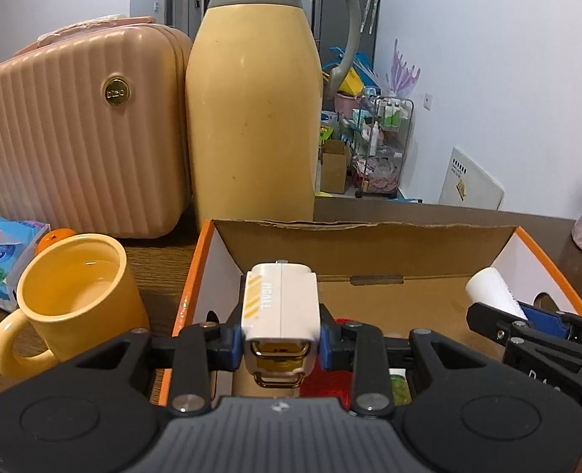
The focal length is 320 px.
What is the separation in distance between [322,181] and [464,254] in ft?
5.86

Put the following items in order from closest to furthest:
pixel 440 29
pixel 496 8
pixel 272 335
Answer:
pixel 272 335 → pixel 496 8 → pixel 440 29

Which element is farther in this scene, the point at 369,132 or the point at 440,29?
the point at 369,132

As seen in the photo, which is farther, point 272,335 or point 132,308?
point 132,308

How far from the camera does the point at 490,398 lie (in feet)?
0.18

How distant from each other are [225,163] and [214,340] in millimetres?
214

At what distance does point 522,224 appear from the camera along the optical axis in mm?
437

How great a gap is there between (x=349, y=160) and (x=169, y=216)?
6.568ft

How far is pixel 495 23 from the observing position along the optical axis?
2.714 ft

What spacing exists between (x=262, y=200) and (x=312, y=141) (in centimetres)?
8.0

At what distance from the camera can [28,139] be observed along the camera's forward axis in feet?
0.78

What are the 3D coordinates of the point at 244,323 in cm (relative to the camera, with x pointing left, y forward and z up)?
(1.8, 11.9, -3.4)

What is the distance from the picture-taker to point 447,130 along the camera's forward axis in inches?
53.09

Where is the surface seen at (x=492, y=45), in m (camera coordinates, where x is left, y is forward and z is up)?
(-0.805, 0.889, 0.748)

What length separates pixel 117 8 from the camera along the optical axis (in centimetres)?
167.5

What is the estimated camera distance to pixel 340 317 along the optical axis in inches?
10.80

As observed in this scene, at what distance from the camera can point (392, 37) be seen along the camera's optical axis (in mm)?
1953

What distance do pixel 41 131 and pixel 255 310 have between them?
0.987 ft

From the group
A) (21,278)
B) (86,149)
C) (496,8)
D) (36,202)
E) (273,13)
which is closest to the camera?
(21,278)

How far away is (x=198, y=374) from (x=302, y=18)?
11.68 inches

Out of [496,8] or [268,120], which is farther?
[496,8]

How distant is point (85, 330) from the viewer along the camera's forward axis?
169 mm

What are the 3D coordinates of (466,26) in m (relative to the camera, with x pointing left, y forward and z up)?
(-0.804, 1.033, 0.944)
